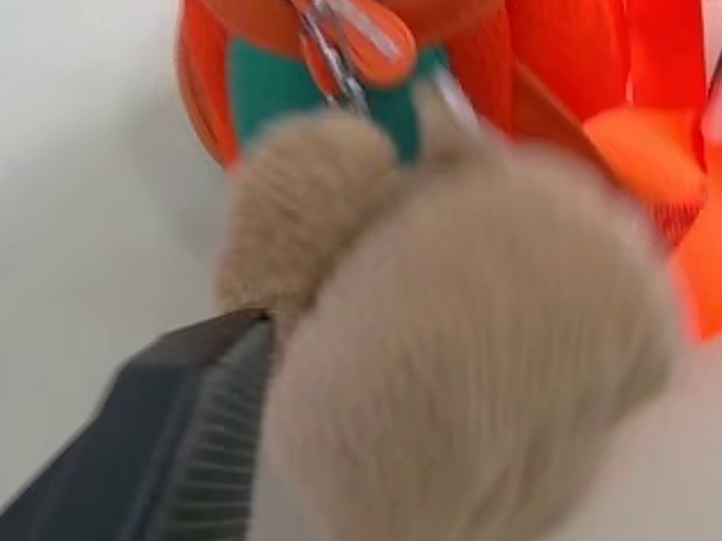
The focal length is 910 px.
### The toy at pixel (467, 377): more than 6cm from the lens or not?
yes

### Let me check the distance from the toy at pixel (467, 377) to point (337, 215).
3.1cm

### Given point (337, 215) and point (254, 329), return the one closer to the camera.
point (254, 329)

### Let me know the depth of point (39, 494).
6.7cm

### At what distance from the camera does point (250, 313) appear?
9.8cm

